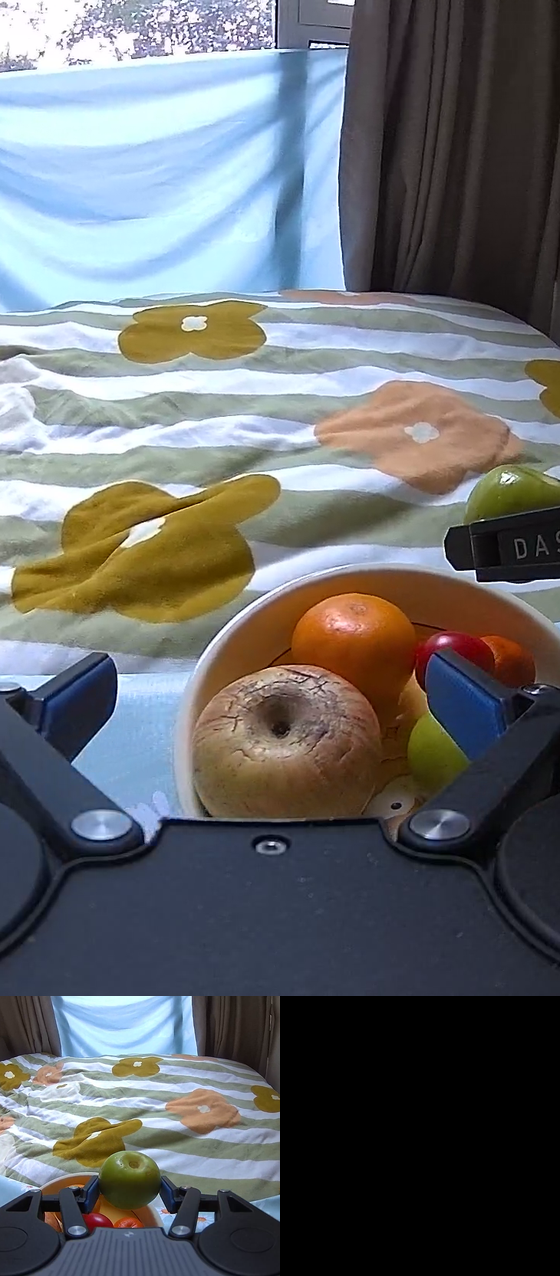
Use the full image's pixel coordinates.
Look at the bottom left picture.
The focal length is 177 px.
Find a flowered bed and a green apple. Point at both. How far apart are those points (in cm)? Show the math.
Flowered bed: pixel (149, 1105), depth ≈ 67.8 cm
Green apple: pixel (129, 1181), depth ≈ 11.1 cm
Offset across the image ≈ 17.5 cm
Depth offset = 67.8 - 11.1 = 56.7 cm
Distance = √(offset across the image² + depth offset²) = √(17.5² + 56.7²) = 59.3 cm
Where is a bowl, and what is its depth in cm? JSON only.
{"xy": [154, 1216], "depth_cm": 18.0}
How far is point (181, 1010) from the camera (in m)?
1.00
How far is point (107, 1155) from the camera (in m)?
0.53
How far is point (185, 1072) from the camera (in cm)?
81.7
